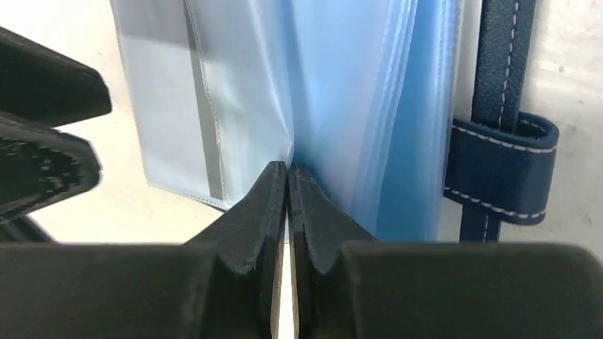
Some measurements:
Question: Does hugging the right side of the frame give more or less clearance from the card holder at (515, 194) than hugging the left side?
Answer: Less.

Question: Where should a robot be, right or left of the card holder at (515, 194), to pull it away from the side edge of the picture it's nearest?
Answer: Left.

